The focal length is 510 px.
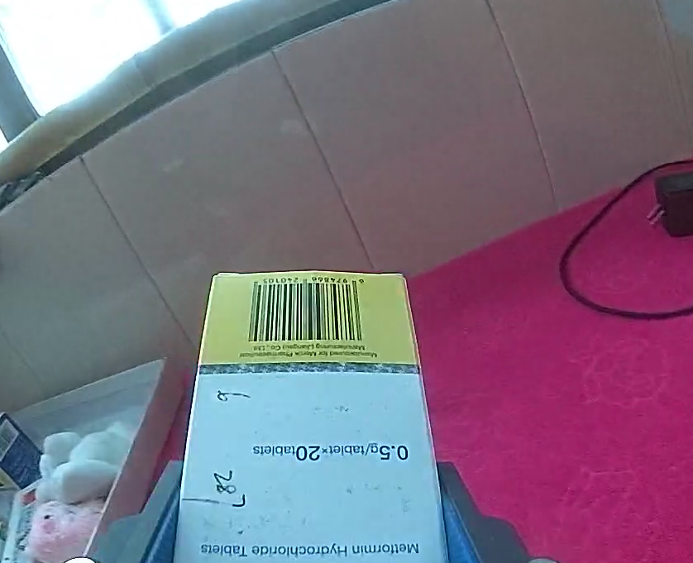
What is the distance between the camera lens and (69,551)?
27.4 cm

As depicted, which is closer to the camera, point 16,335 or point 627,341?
point 627,341

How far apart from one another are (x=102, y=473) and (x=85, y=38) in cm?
51.8

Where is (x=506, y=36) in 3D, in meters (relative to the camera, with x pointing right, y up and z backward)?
(0.148, 0.227, -0.415)

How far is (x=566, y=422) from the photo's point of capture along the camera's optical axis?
0.266 m

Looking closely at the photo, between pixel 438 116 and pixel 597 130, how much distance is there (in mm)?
168

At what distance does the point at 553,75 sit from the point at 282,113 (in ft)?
0.842

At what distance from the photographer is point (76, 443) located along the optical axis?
0.355 metres

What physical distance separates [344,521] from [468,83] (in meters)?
0.421

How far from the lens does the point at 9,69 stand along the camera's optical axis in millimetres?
477

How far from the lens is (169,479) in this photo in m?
0.100

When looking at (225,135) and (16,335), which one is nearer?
(225,135)

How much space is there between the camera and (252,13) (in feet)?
1.381

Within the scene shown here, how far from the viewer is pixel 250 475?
0.329ft

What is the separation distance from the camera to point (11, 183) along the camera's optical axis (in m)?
0.435

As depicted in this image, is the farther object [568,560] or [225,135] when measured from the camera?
[225,135]

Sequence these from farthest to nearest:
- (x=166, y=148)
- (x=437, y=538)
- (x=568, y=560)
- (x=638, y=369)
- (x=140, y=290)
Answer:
(x=140, y=290)
(x=166, y=148)
(x=638, y=369)
(x=568, y=560)
(x=437, y=538)

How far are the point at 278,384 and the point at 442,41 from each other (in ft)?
1.294

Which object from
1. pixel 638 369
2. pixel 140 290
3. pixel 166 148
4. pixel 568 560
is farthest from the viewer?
pixel 140 290

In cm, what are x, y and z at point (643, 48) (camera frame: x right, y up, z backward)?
(30.7, 24.8, -42.2)

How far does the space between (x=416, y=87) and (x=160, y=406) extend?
36.3 cm

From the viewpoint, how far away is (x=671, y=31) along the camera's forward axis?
16.33 inches

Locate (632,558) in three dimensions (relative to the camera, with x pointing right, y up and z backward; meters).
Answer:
(0.132, -0.119, -0.178)
